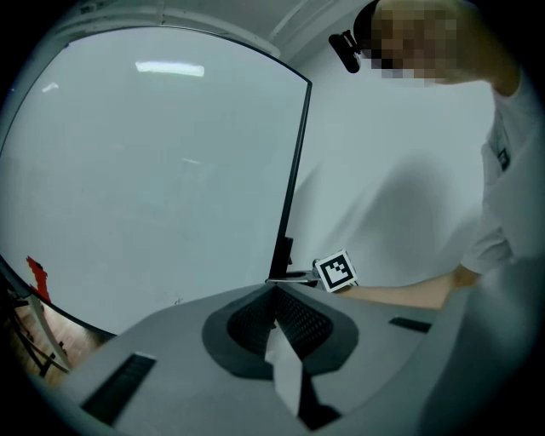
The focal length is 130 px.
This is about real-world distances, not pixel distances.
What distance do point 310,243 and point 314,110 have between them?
90.9cm

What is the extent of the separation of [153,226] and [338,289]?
1.339 ft

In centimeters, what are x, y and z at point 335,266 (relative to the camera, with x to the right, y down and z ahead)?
(11.5, 9.2, 21.7)

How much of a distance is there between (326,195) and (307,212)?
12.8 cm

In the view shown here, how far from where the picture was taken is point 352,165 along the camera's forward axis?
0.480 meters

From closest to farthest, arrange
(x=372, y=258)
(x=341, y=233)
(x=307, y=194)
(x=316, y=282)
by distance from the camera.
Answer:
(x=316, y=282) < (x=372, y=258) < (x=341, y=233) < (x=307, y=194)

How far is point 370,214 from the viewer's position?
1.300 feet

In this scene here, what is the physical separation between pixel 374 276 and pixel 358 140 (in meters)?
0.554

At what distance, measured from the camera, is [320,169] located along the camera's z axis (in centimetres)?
61.9

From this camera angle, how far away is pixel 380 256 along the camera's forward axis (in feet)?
1.116

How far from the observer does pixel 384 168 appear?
14.48 inches

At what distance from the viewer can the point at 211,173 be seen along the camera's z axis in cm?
26.0

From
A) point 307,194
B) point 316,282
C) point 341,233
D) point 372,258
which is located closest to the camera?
point 316,282

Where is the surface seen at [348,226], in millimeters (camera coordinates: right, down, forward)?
(293, 34, 456)

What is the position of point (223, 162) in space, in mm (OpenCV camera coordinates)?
(-112, -125, 266)

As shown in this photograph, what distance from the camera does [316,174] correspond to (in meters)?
0.638

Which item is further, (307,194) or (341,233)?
(307,194)

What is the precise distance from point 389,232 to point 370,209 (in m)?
0.105

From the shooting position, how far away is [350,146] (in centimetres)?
49.5

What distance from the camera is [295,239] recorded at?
2.207 feet

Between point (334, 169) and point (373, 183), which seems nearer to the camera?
point (373, 183)

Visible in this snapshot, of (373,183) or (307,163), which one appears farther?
(307,163)

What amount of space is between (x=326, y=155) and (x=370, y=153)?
0.743 ft
